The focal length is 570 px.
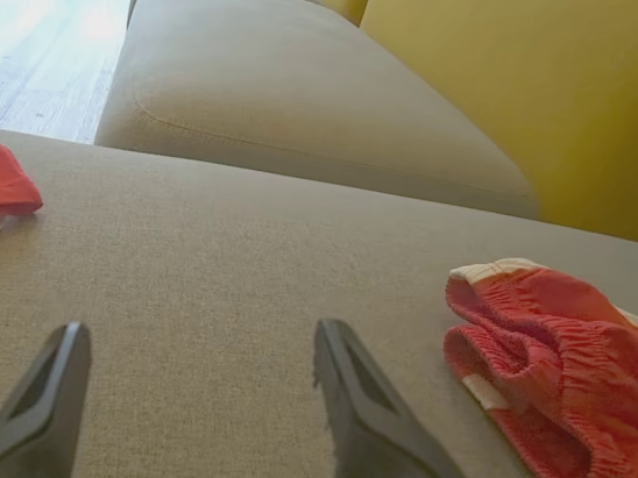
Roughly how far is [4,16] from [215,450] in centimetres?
208.2

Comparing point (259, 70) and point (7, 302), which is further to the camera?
point (259, 70)

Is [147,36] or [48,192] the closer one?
[48,192]

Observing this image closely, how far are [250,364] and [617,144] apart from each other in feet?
2.14

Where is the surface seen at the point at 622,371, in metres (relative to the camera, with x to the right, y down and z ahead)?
(0.124, 0.056, 0.266)

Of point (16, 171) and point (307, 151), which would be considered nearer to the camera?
point (16, 171)

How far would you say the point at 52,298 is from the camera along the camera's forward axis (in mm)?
258

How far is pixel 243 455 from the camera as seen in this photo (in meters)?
0.23

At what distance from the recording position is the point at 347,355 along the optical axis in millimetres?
97

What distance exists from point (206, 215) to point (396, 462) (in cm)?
30.9

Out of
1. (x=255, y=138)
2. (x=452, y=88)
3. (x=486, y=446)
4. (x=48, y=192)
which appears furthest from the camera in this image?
(x=452, y=88)

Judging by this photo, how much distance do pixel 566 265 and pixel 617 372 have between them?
0.733 ft

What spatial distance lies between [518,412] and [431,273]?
124 mm

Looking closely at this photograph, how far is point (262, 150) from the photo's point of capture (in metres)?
0.69

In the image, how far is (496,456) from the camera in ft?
0.90

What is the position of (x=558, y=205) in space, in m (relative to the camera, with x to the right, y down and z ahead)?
(0.304, -0.043, 0.822)

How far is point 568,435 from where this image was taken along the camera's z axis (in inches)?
10.64

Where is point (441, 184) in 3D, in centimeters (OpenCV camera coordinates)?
(15.0, -6.9, 77.5)

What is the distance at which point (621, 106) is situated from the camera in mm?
768

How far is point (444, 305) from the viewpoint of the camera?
1.191 feet

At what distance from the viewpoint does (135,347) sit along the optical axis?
251 millimetres

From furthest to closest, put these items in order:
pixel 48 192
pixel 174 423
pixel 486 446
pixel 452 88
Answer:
pixel 452 88, pixel 48 192, pixel 486 446, pixel 174 423

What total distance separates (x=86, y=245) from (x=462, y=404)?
209mm
